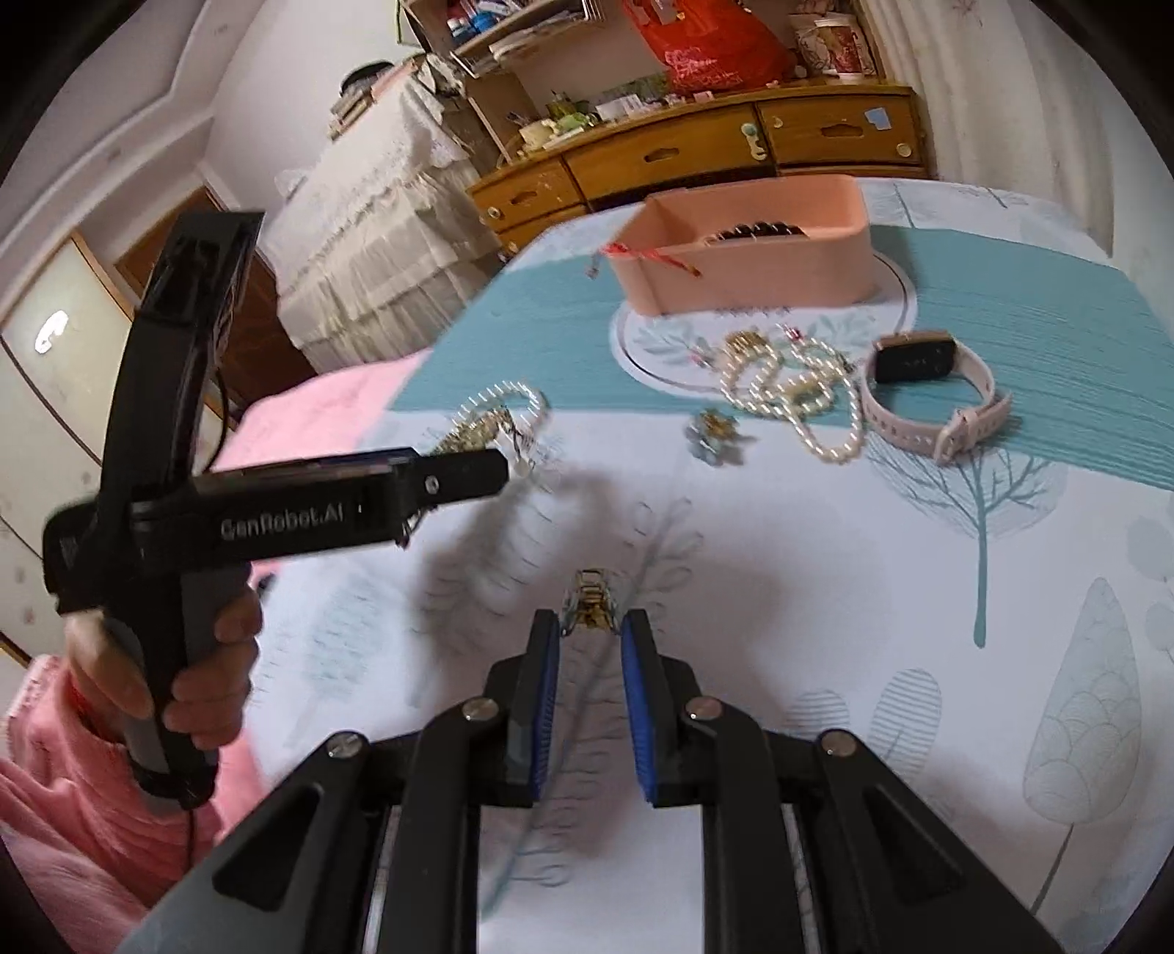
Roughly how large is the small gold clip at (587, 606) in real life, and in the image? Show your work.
True span ≈ 2.0 cm
Endpoints: (584, 570), (589, 629)
Apparent span = √((589 − 584)² + (629 − 570)²) = 59 px
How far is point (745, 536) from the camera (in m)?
0.16
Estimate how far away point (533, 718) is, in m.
0.07
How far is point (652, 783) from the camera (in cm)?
6.4
